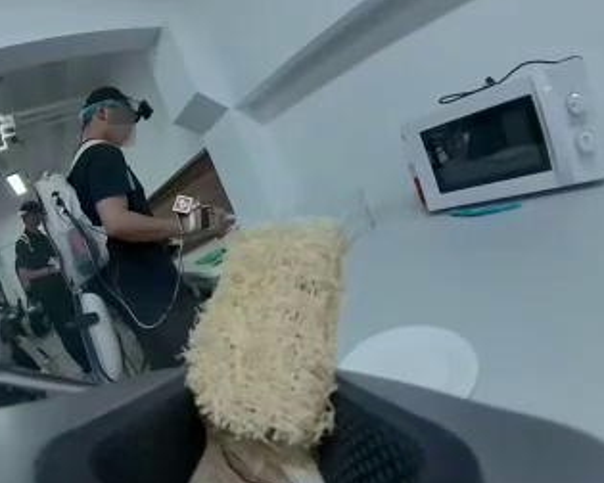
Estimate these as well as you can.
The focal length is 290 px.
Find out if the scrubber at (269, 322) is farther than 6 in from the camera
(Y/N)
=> N.
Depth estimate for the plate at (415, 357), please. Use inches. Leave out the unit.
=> 12.1
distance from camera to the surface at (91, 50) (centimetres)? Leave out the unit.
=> 128.2
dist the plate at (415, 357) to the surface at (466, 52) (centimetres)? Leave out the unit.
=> 110.1
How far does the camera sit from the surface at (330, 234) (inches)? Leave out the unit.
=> 4.5
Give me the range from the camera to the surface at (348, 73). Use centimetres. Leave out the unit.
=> 123.1
